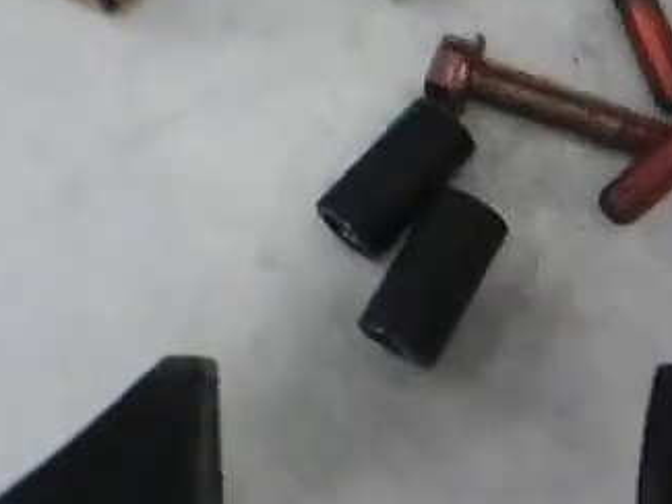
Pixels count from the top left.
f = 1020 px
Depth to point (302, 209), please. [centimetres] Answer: 22.9 centimetres
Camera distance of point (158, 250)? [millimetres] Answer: 232 millimetres
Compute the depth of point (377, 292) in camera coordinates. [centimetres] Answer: 20.5 centimetres
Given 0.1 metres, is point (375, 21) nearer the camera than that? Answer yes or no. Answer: No
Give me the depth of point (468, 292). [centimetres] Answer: 20.5 centimetres
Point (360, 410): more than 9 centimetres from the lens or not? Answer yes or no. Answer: Yes
